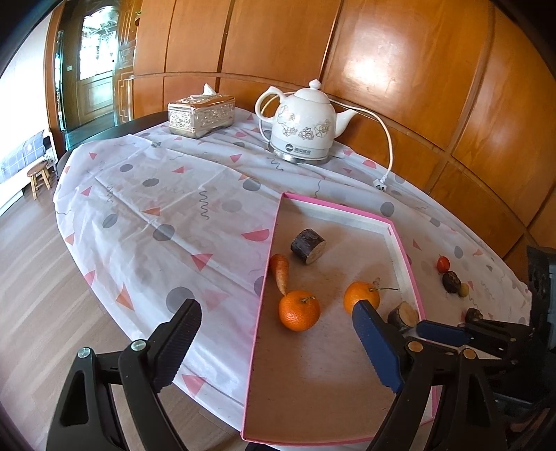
Does the white kettle @ (302, 126) or the oranges @ (298, 309) sit farther from the camera?
the white kettle

Does the tissue box @ (201, 116) or the spot at pixel (317, 194) sit farther from the camera?
the tissue box @ (201, 116)

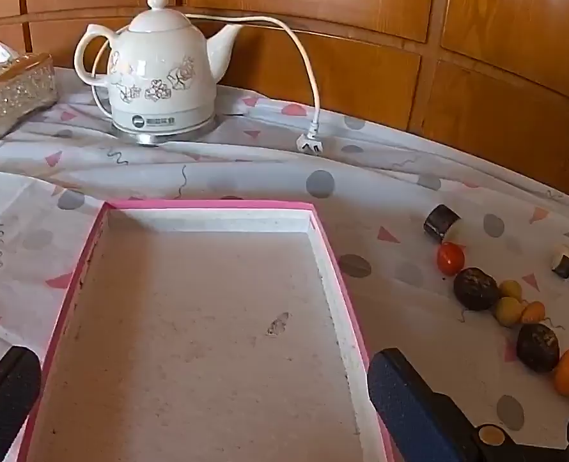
Does the spot at pixel (270, 48) or the spot at pixel (129, 455) sit farther from the camera?
the spot at pixel (270, 48)

Does the spot at pixel (456, 297) or the spot at pixel (1, 340) sit farther from the camera?
the spot at pixel (456, 297)

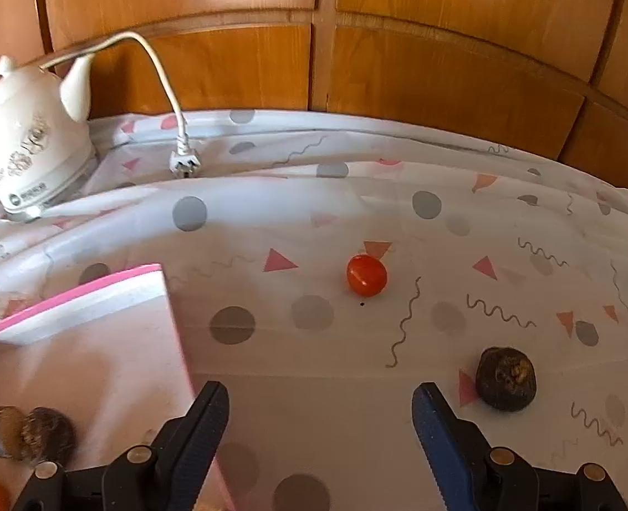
Does the spot at pixel (494, 332) or the dark brown fruit @ (507, 378) sit farther from the camera?
the spot at pixel (494, 332)

Does the spot at pixel (468, 385) or the spot at pixel (127, 85) sit farther from the camera?
the spot at pixel (127, 85)

